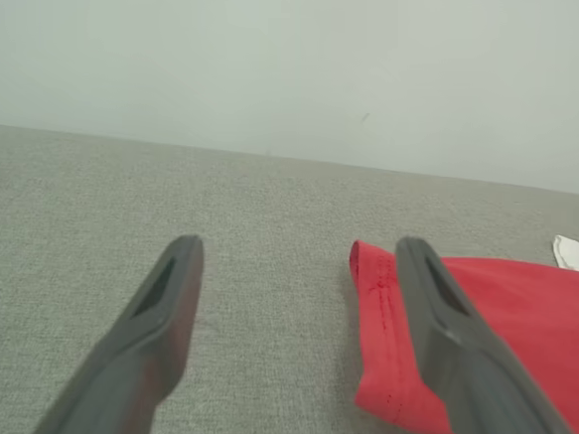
Note to self: check how much farther point (270,74) is from the camera than point (399,424). (in centimetres) Round it. Just the number. 42
